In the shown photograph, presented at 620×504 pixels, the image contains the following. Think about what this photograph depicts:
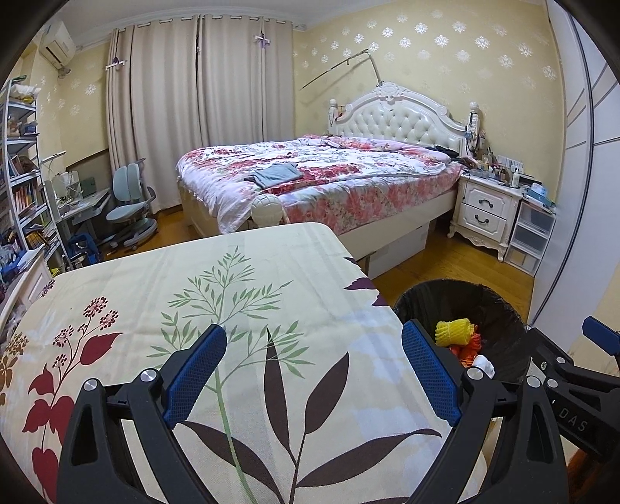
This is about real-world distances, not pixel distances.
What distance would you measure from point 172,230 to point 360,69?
2.820 meters

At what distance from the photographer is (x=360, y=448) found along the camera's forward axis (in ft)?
0.465

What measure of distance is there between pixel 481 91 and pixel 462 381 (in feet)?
8.080

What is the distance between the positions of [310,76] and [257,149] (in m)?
1.924

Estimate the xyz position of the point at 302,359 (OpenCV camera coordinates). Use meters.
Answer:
(-0.009, 0.098, 0.221)

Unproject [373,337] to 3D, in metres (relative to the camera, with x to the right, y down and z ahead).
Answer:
(0.068, 0.084, 0.245)

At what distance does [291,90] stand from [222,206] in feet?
9.950

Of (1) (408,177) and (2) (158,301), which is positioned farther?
(1) (408,177)

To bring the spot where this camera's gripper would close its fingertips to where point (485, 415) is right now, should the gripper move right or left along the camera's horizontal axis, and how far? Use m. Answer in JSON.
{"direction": "right", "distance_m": 0.051}

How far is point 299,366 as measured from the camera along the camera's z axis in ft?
0.704

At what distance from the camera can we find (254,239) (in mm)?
441

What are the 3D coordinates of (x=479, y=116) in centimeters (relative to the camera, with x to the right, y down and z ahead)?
(150.7, -129.1, 142.8)

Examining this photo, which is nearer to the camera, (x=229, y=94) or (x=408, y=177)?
(x=408, y=177)

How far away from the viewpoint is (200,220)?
5.433 ft

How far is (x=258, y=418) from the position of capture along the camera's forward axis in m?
0.165

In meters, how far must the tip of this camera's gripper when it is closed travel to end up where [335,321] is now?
0.142

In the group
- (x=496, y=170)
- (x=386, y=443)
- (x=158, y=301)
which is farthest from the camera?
(x=496, y=170)

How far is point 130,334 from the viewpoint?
233 millimetres

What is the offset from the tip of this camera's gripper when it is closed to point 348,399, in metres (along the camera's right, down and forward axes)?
(0.033, 0.088, 0.052)

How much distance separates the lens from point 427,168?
1.276m

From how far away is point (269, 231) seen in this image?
1.539ft

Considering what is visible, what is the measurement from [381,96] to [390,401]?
9.050 feet

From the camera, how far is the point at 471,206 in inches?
59.26

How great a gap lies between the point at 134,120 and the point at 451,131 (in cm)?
327.4

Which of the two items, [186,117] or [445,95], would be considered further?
[186,117]

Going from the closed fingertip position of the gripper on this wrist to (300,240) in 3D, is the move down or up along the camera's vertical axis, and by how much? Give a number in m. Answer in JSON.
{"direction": "up", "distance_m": 0.072}

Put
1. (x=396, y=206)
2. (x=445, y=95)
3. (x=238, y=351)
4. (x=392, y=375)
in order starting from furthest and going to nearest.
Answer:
(x=445, y=95)
(x=396, y=206)
(x=238, y=351)
(x=392, y=375)
